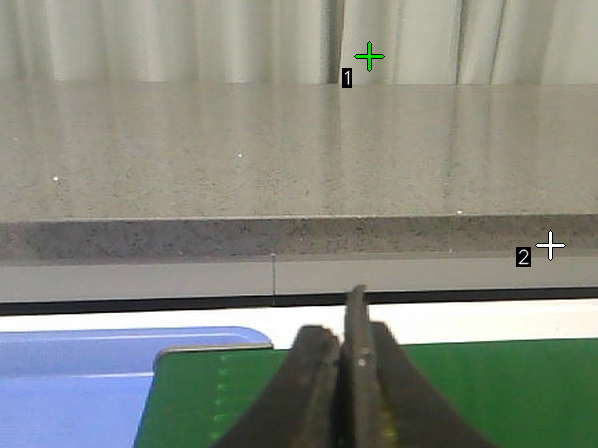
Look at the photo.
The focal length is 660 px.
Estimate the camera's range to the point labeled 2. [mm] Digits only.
618
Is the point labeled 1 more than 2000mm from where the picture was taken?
no
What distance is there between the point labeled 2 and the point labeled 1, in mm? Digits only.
546
